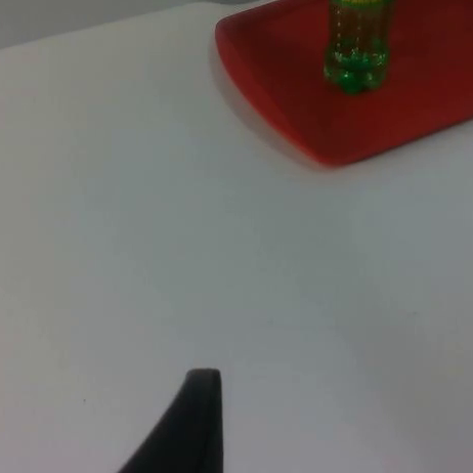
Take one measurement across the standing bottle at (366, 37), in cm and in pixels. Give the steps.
Physical size ≈ 5.3 cm
Endpoints: (330, 36), (388, 38)
Size in pixels = √((388 - 330)² + (38 - 36)²) = 58 px
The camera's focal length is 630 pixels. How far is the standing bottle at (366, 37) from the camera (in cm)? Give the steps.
Depth = focal length × physical size / size in pixels = 630 × 5.3 / 58 = 57.6 cm
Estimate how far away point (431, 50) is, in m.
0.652
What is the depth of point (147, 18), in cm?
73.4
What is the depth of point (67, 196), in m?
0.558
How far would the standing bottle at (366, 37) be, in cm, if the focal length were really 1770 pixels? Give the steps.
Depth = focal length × physical size / size in pixels = 1770 × 5.3 / 58 = 161.7 cm
